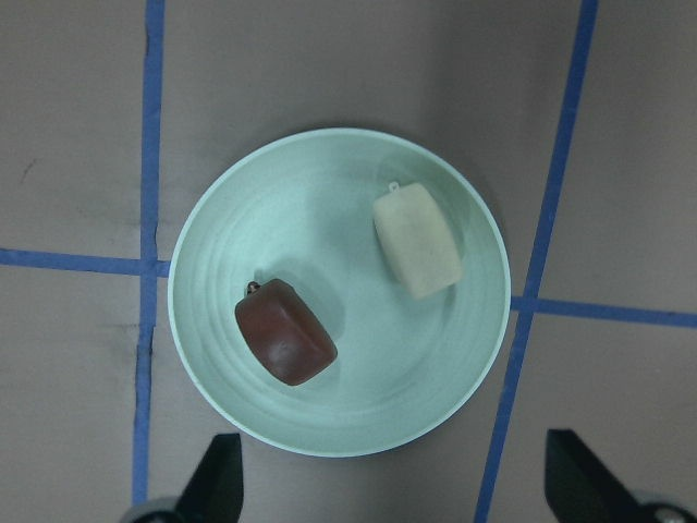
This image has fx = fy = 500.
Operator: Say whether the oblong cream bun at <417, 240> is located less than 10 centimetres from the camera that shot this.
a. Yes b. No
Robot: b. No
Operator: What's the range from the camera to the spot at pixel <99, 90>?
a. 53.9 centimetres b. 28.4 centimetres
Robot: b. 28.4 centimetres
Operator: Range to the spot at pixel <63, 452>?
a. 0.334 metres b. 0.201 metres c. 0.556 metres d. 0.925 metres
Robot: a. 0.334 metres
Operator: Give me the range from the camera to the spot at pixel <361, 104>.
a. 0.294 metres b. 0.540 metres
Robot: a. 0.294 metres
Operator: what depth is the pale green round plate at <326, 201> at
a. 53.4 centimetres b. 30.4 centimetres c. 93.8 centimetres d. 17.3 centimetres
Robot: b. 30.4 centimetres
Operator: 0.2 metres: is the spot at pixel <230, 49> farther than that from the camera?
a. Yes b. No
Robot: a. Yes
